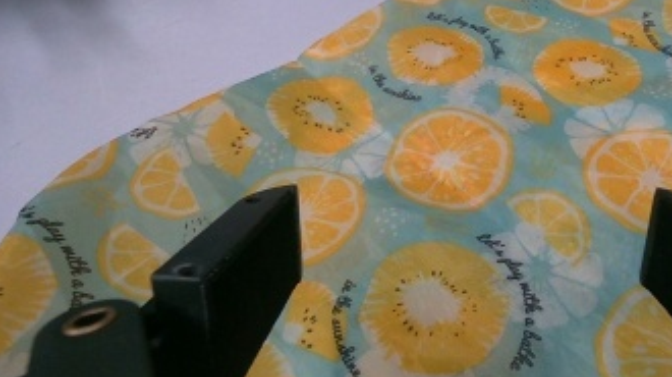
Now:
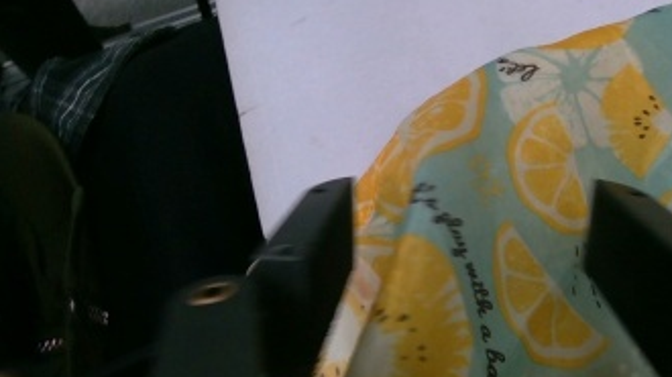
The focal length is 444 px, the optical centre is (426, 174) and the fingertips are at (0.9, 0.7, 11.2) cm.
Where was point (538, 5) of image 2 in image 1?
[202, 92]
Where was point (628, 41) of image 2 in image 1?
[224, 100]
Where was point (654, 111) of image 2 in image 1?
[245, 136]
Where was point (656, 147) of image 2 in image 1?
[248, 156]
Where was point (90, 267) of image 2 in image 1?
out of view
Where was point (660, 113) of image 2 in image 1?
[250, 136]
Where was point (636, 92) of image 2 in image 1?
[231, 128]
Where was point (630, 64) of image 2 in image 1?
[226, 112]
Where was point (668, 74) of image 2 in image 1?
[255, 112]
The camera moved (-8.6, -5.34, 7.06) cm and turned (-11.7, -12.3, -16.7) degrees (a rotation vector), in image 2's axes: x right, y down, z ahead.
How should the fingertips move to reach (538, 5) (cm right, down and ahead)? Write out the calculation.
Match in image 1: (202, 92)
Lens distortion: small
Corrected for the turn = (202, 92) rotated by (11.7, 12.3, 16.7) degrees = (344, -44)
Parallax in x = 344 - 538 = -194 px
Pixels from centre = 344 - 426 = -82 px
Depth = (focal length * move right - pixels from centre * move ahead) / parallax = (444 * (-8.6) - (-82) * 7.06) / (-194) = (-3818.4 - (-578.92)) / (-194) = -3239.48 / (-194) = 16.7 cm
Right of the camera = (x - centre x) * depth / focal length = (538 - 426) * 16.7 / 444 = 4.2 cm
Down from the camera = (y - centre y) * depth / focal length = (5 - 174) * 16.7 / 444 = -6.4 cm
Offset = (right, down, depth) - fingertips = (4.2, -6.4, 16.7) - (0.9, 0.7, 11.2) = (3.3, -7.1, 5.5) cm
Between the fingers? no
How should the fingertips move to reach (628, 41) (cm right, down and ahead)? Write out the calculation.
Match in image 1: (224, 100)
Lens distortion: small
Corrected for the turn = (224, 100) rotated by (11.7, 12.3, 16.7) degrees = (362, -31)
Parallax in x = 362 - 628 = -266 px
Pixels from centre = 362 - 426 = -64 px
Depth = (focal length * move right - pixels from centre * move ahead) / parallax = (444 * (-8.6) - (-64) * 7.06) / (-266) = (-3818.4 - (-451.84)) / (-266) = -3366.56 / (-266) = 12.7 cm
Right of the camera = (x - centre x) * depth / focal length = (628 - 426) * 12.7 / 444 = 5.8 cm
Down from the camera = (y - centre y) * depth / focal length = (41 - 174) * 12.7 / 444 = -3.8 cm
Offset = (right, down, depth) - fingertips = (5.8, -3.8, 12.7) - (0.9, 0.7, 11.2) = (4.9, -4.5, 1.5) cm
Between the fingers? no
